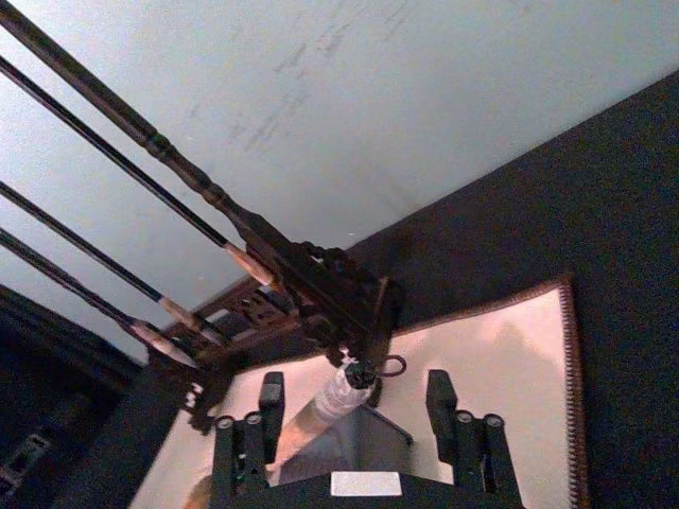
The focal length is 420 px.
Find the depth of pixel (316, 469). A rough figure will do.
0.20 meters.

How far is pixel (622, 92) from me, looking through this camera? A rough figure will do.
0.29 meters.

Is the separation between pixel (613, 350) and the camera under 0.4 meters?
Yes.

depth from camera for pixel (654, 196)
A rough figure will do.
0.22 meters.

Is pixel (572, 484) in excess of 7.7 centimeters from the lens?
Yes.

